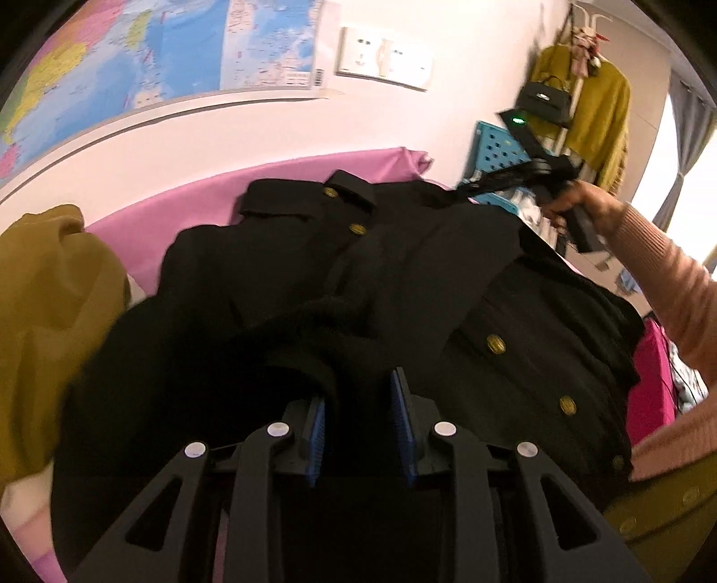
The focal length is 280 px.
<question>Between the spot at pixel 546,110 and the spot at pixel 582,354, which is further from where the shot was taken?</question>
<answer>The spot at pixel 546,110.</answer>
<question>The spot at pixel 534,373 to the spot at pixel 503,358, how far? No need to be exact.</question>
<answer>3 centimetres.</answer>
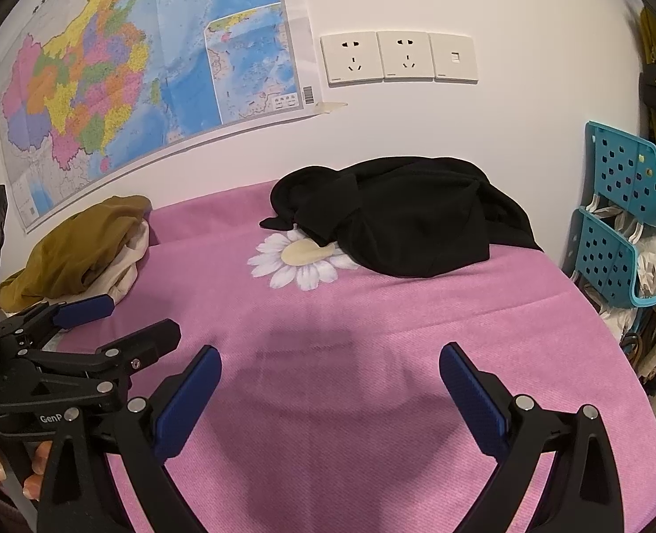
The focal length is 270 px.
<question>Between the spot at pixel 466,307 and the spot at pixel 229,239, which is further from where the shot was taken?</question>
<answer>The spot at pixel 229,239.</answer>
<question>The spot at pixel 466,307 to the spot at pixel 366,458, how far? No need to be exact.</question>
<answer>15 centimetres.</answer>
